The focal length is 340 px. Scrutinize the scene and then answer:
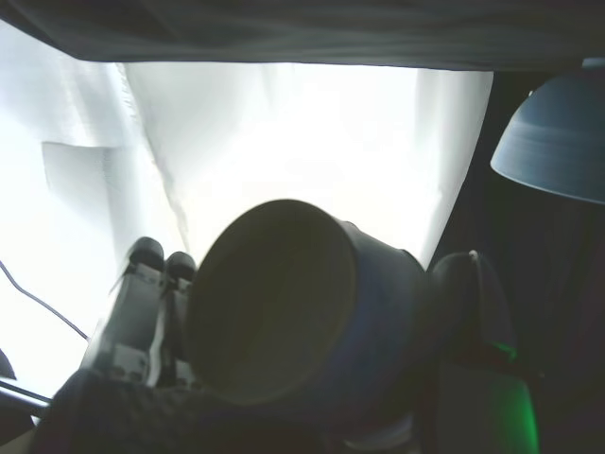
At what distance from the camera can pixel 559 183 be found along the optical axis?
150 millimetres
